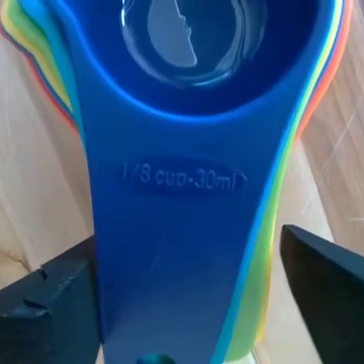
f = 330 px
**Question:** What about the blue cup at 191,61, within 0.1 metres of the jaw tips? Yes or no?
**Answer:** Yes.

**Question:** What's the left-right separation from the fingertips to the stacked handles at 182,252? Answer in m.
**Answer:** 0.008 to the left

